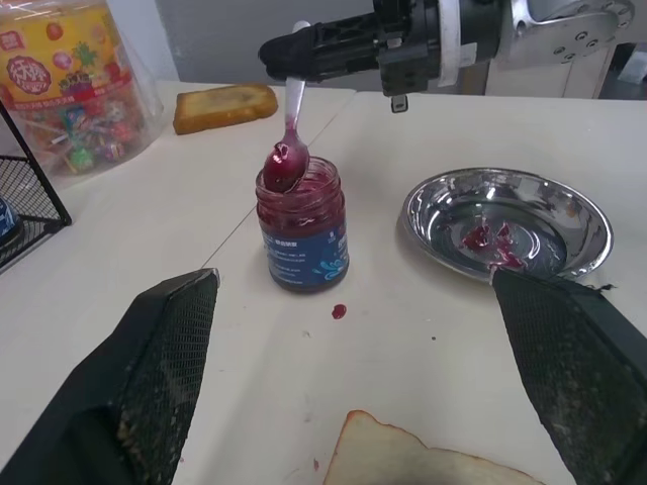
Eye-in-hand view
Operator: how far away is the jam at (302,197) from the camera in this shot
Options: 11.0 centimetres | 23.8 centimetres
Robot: 23.8 centimetres
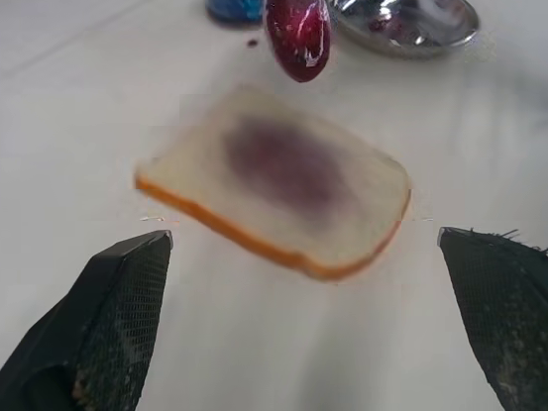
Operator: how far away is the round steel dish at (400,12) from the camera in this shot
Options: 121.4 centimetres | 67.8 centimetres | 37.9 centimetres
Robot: 37.9 centimetres
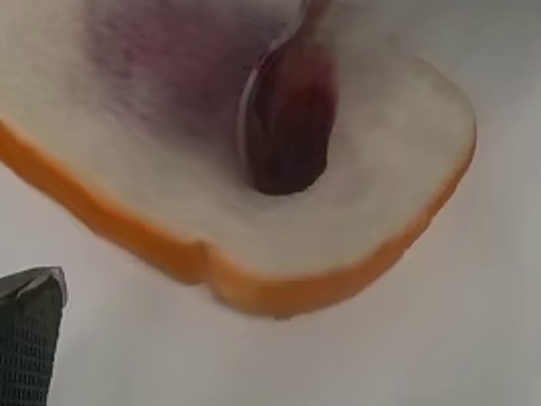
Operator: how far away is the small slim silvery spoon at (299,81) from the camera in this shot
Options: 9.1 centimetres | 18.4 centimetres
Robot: 18.4 centimetres
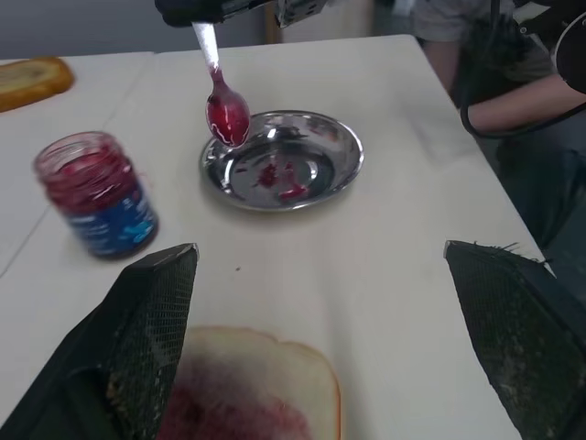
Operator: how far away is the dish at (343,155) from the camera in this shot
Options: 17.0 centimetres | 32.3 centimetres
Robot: 32.3 centimetres
